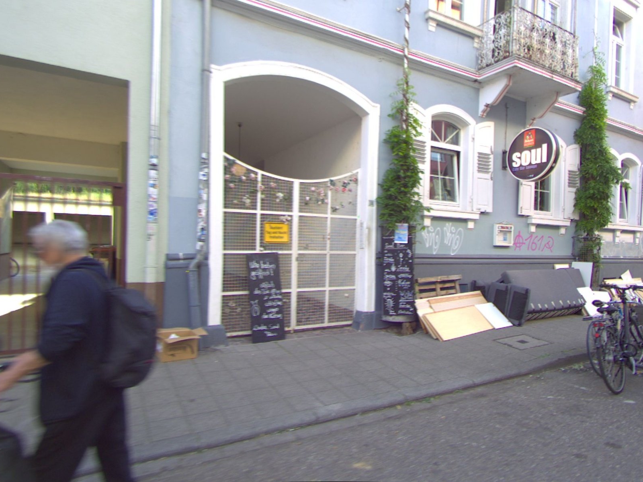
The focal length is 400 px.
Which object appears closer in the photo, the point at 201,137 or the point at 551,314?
the point at 201,137

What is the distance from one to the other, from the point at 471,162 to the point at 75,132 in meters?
8.33

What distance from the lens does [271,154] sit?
1075 centimetres

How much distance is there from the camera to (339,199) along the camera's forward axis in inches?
294

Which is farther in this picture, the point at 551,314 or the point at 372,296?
the point at 551,314

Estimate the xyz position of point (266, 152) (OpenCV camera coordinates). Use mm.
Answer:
(-1491, -2323, 10850)

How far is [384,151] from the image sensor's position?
672cm

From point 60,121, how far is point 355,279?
6.39 meters

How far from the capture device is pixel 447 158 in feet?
26.3

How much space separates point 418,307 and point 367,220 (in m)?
1.59

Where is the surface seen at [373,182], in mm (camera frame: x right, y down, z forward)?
(883, -945, 6610)

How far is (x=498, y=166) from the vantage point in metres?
8.09

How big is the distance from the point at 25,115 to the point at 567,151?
11.4 meters

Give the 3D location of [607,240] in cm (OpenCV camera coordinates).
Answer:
(755, 0, 1018)

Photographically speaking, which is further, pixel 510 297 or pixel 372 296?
pixel 510 297

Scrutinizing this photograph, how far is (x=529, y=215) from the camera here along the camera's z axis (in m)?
8.44

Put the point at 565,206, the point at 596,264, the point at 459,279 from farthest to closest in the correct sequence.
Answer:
the point at 596,264, the point at 565,206, the point at 459,279

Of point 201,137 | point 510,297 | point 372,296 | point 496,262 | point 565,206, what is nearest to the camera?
point 201,137

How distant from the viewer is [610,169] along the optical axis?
8.85 metres

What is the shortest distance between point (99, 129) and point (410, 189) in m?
6.46

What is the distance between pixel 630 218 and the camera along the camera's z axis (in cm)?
1071

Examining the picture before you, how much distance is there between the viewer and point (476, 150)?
7715mm

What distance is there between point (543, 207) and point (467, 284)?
334 centimetres
